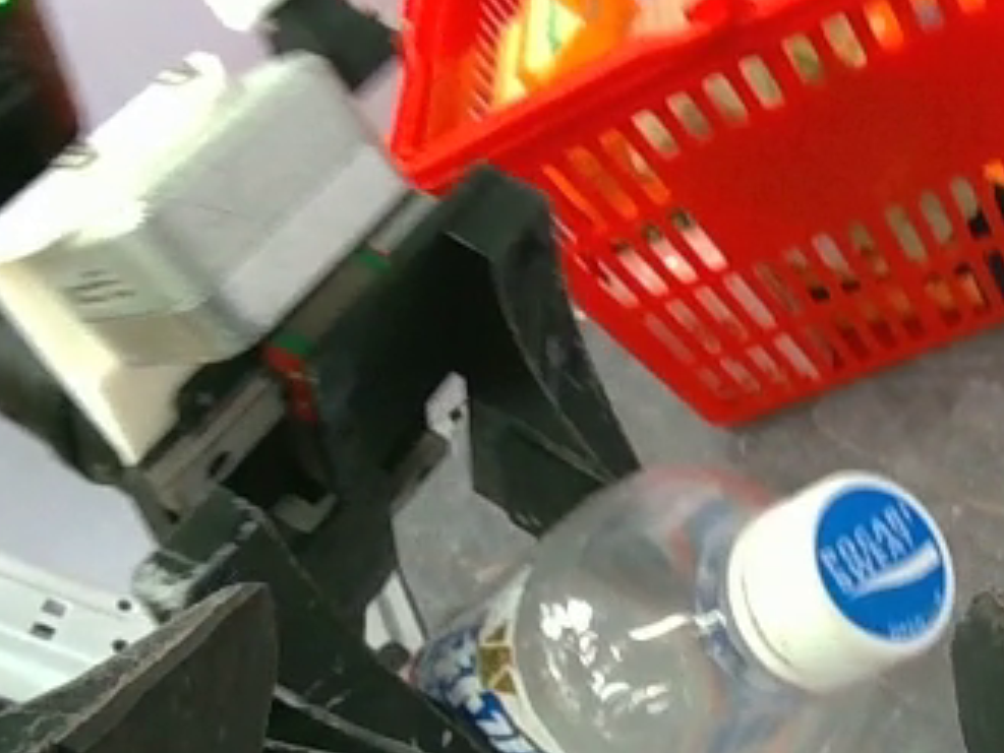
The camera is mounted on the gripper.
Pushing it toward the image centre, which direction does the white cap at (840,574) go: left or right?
left

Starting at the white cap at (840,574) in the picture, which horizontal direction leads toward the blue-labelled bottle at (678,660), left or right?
left

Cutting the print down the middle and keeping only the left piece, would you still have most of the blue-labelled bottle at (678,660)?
no

